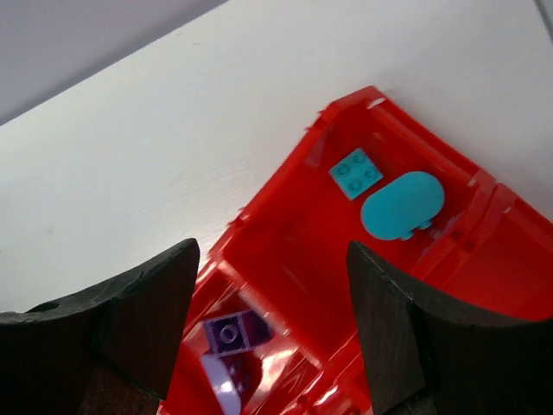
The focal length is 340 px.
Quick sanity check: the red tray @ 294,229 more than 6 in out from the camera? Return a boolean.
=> True
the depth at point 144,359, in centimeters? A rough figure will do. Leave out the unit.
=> 9
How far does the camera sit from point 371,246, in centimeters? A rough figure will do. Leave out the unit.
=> 29
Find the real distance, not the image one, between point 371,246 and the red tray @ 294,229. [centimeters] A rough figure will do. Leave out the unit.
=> 7
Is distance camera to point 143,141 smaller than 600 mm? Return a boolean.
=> True
